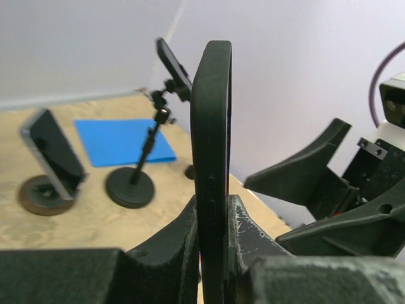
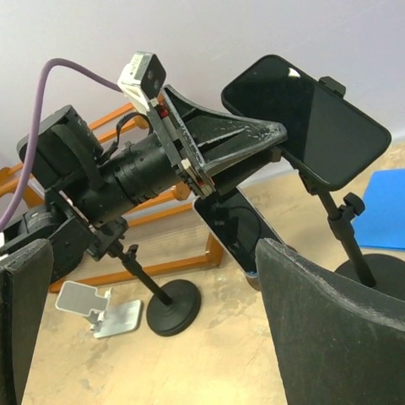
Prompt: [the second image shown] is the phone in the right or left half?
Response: right

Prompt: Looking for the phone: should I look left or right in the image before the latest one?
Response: left

